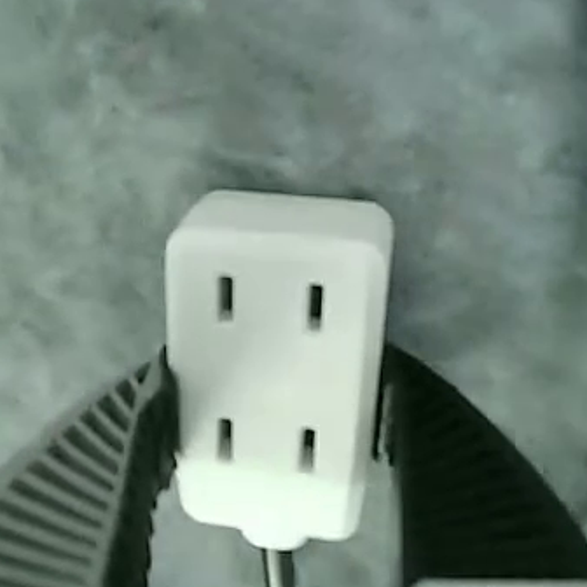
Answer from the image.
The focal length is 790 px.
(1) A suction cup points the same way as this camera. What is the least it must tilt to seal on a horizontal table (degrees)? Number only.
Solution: 21
